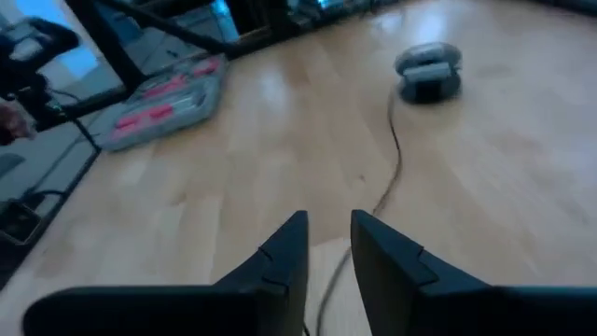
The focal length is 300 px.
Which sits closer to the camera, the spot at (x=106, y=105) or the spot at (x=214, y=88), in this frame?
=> The spot at (x=214, y=88)
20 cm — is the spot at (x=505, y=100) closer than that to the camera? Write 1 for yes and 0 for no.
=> 0
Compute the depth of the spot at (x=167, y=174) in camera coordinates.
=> Approximately 38.2 cm
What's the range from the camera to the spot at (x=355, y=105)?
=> Approximately 37.2 cm
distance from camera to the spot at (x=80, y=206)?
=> Approximately 38.4 cm
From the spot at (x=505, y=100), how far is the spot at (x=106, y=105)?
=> Approximately 76.9 cm
